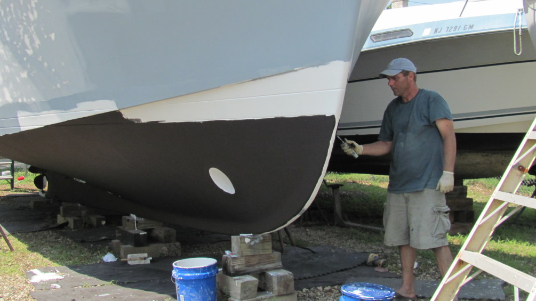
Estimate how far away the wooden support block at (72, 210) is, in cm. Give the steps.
Edges: (59, 210), (81, 210)
Physical size ≈ 24.7 cm
Size in pixels = 81 - 59 = 22 px
Focal length ≈ 500 px
Depth = focal length · physical size / size in pixels = 500 · 24.7 / 22 = 561.4 cm
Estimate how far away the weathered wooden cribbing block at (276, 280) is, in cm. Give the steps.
Edges: (258, 282), (294, 282)
Physical size ≈ 21.1 cm
Size in pixels = 294 - 258 = 36 px
Depth = focal length · physical size / size in pixels = 500 · 21.1 / 36 = 293.1 cm
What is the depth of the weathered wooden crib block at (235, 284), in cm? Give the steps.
Edges: (218, 284), (258, 287)
Physical size ≈ 23.0 cm
Size in pixels = √((258 - 218)² + (287 - 284)²) = 40 px
Depth = focal length · physical size / size in pixels = 500 · 23.0 / 40 = 287.5 cm
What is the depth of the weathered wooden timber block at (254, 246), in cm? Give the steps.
Edges: (231, 245), (272, 244)
Physical size ≈ 25.3 cm
Size in pixels = √((272 - 231)² + (245 - 244)²) = 41 px
Depth = focal length · physical size / size in pixels = 500 · 25.3 / 41 = 308.5 cm
